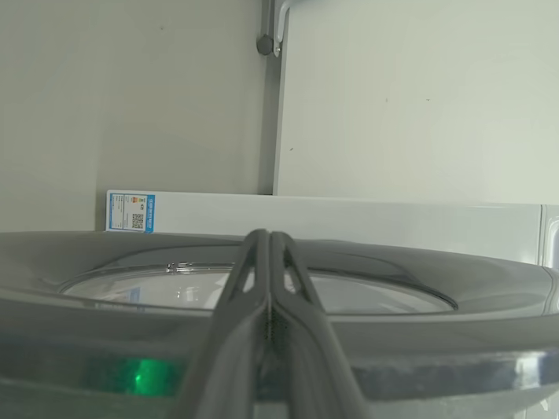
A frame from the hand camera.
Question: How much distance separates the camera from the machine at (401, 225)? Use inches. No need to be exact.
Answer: 18

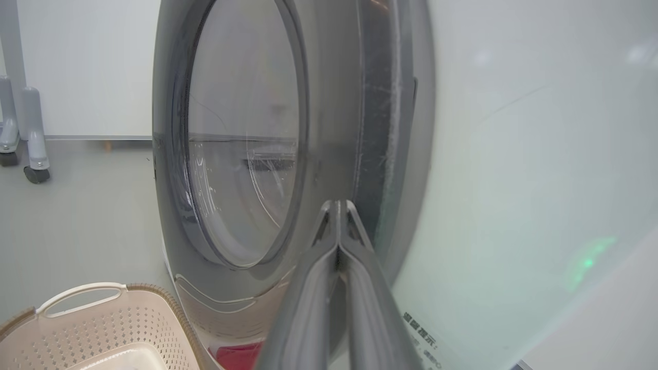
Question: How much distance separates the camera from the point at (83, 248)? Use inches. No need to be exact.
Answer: 23

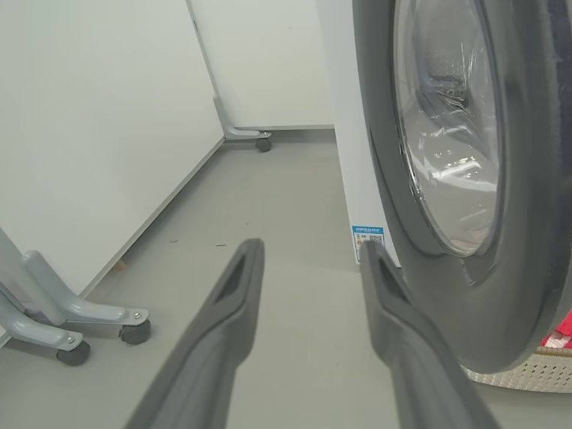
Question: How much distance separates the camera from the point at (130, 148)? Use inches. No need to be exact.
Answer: 39

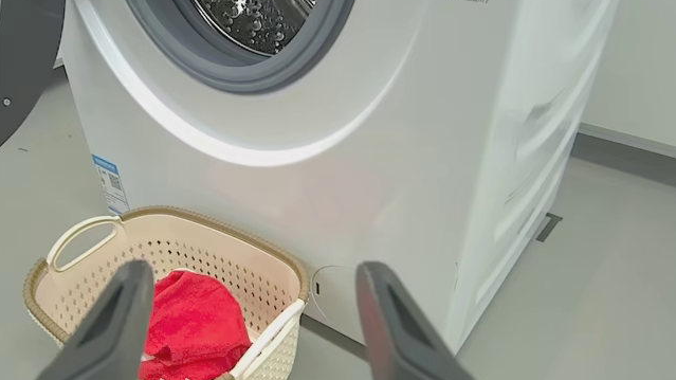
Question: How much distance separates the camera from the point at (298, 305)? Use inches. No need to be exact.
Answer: 19

